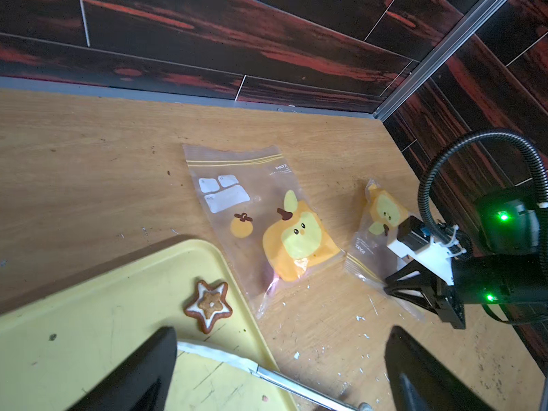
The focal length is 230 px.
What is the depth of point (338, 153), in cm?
51.8
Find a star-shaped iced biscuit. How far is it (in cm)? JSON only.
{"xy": [209, 309], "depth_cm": 24.8}
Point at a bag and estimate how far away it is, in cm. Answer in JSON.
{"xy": [271, 233], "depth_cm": 30.2}
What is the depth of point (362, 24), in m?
0.431
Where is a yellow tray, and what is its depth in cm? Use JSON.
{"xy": [4, 367], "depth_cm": 17.4}
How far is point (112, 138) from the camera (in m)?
0.293
